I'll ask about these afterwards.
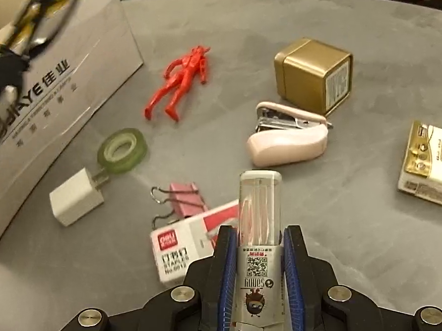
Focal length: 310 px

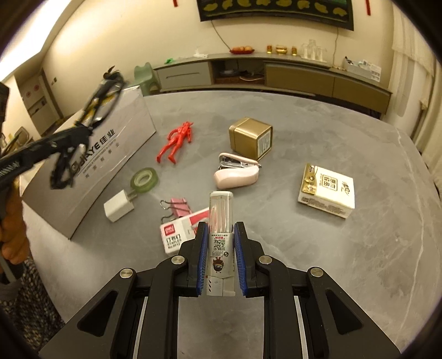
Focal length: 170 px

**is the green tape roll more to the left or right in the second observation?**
left

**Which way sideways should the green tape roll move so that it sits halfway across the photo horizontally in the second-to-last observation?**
right

